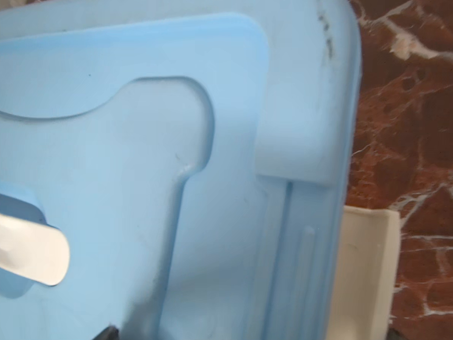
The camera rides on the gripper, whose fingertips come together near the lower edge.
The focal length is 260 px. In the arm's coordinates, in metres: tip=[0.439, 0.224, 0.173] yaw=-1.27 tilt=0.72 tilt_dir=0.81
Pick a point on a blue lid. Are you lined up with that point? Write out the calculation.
Blue lid: at (153, 107)
Going straight down, the gripper lands at: (243, 339)
Error right in the picture ≈ -0.031 m
Error up in the picture ≈ 0.083 m
Picture right, in the arm's axes = (cos(yaw), sin(yaw)) = (cos(-1.27), sin(-1.27)) = (0.296, -0.955)
Picture up, in the arm's axes = (-sin(yaw), cos(yaw)) = (0.955, 0.296)
Move = error right * picture right + error up * picture up = -0.031 * (0.296, -0.955) + 0.083 * (0.955, 0.296) = (0.070, 0.054) m
Goal = tip + move = (0.439, 0.224) + (0.070, 0.054) = (0.509, 0.278) m
Distance to move = sqrt(0.070^2 + 0.054^2) = 0.088 m
Lined up (within 0.02 m)? 0.088 >= 0.02, so no
